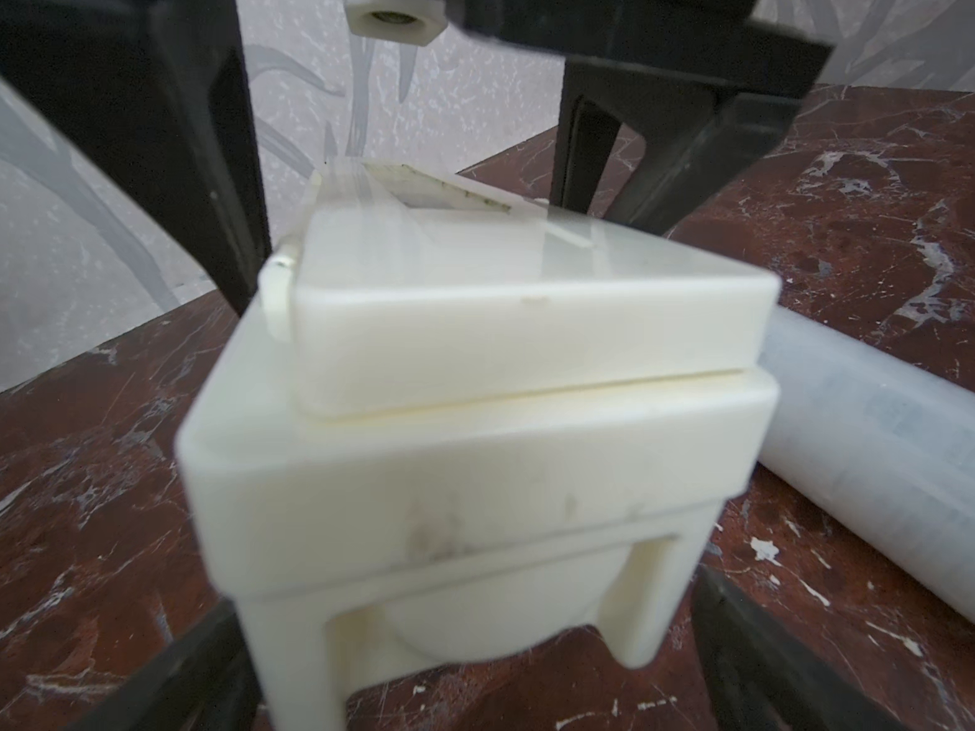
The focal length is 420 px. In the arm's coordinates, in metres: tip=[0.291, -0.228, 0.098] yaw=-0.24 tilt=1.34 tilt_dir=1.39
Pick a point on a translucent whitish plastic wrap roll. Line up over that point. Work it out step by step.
Translucent whitish plastic wrap roll: pixel (951, 481)
Spot straight below the gripper: (483, 592)
Gap right in the image ≈ 0.140 m
Gap up in the image ≈ 0.036 m
Image right, in the arm's axes = (cos(yaw), sin(yaw)) = (cos(-0.24), sin(-0.24)) = (0.971, -0.238)
Image up, in the arm's axes = (-sin(yaw), cos(yaw)) = (0.238, 0.971)
Move = gap right × image right + gap up × image up = 0.140 × (0.971, -0.238) + 0.036 × (0.238, 0.971) = (0.145, 0.002) m
Goal = tip + move = (0.291, -0.228) + (0.145, 0.002) = (0.436, -0.226) m
Distance to move = √(0.145² + 0.002²) = 0.145 m
Lined up before moving (within 0.02 m)? 0.145 ≥ 0.02, so no
